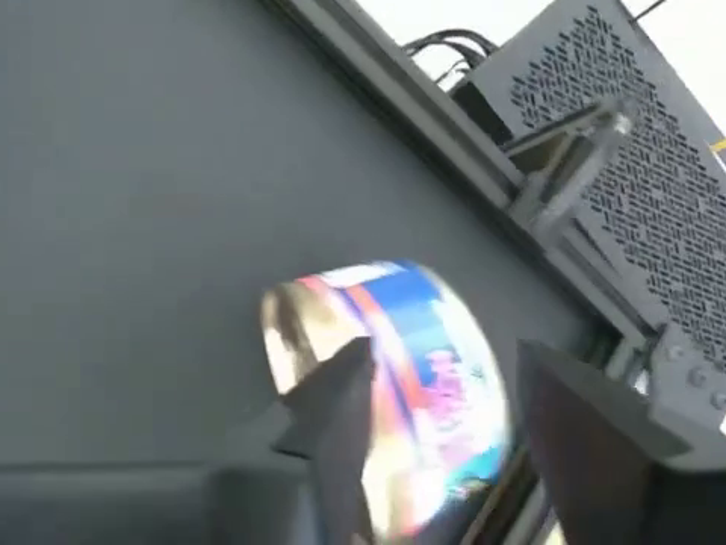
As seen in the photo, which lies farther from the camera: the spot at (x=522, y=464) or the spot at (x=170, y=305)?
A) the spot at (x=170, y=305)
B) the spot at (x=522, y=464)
B)
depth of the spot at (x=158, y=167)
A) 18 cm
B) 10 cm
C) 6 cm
A)
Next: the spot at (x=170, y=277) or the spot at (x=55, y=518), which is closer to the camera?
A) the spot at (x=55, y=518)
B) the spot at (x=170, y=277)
A)
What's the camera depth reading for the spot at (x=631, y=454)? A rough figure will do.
6 cm
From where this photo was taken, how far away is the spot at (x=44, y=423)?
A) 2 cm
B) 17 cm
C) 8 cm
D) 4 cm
B)
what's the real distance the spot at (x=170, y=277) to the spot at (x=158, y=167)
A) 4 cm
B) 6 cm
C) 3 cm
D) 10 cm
A)
